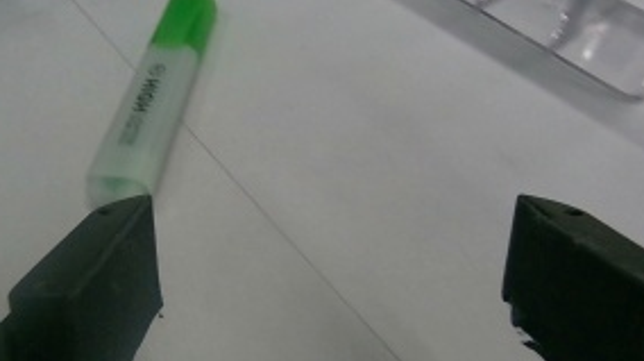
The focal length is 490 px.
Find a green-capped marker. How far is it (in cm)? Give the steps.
Location: (132, 153)
Endpoints: (128, 92), (180, 113)
Apparent size = √((180 − 128)² + (113 − 92)²) = 56 px
Physical size ≈ 2.3 cm
Depth = focal length × physical size ÷ apparent size = 490 × 2.3 ÷ 56 = 20.1 cm
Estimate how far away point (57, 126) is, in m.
0.217
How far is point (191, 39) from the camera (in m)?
0.224
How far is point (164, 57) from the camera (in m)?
0.217
